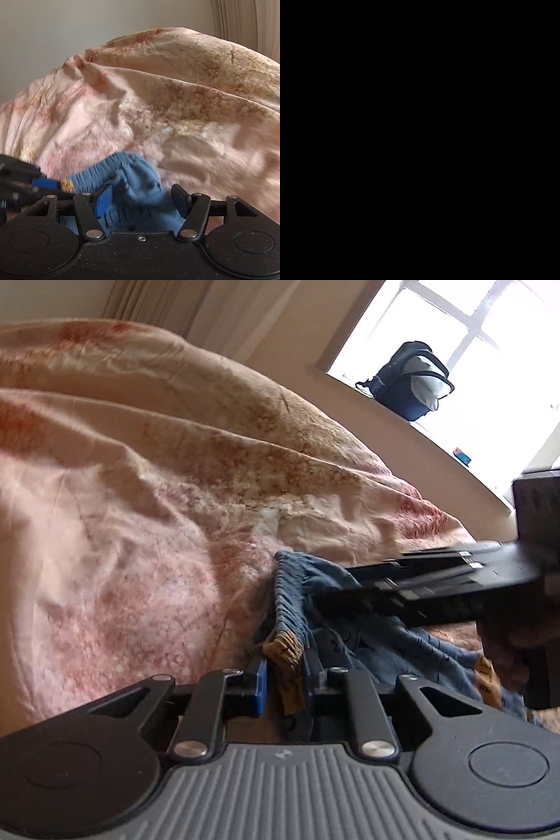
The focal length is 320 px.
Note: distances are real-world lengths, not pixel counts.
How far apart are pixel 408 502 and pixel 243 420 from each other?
9.02 inches

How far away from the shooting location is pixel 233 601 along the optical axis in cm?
20.5

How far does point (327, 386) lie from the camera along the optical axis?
55.74 inches

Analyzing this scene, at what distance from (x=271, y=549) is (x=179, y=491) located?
8.9 centimetres

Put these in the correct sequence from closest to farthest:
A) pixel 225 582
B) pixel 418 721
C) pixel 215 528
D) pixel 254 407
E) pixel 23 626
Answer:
pixel 418 721, pixel 23 626, pixel 225 582, pixel 215 528, pixel 254 407

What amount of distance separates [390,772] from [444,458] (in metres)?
1.71

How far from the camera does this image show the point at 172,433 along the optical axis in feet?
0.92

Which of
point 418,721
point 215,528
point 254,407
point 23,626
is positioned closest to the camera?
point 418,721

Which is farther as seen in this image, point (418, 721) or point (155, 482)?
point (155, 482)

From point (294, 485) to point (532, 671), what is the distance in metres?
0.27

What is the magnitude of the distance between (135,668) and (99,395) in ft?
0.94

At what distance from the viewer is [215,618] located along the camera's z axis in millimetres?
190

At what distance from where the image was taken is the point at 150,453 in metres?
0.27

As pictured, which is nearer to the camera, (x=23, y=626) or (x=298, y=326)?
(x=23, y=626)

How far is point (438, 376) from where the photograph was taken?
1290 mm

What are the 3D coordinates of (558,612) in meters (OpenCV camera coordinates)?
(0.168, 0.028, 0.139)

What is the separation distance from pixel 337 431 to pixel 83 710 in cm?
42.9

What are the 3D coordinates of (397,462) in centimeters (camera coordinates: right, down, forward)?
(59.4, -50.1, 151.7)

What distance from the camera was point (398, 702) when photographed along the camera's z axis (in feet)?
0.27

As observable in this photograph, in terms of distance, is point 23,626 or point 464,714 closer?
point 464,714

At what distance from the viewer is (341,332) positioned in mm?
1252

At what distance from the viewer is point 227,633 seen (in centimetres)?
18.6

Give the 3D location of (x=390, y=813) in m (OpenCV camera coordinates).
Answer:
(0.019, 0.043, 0.040)
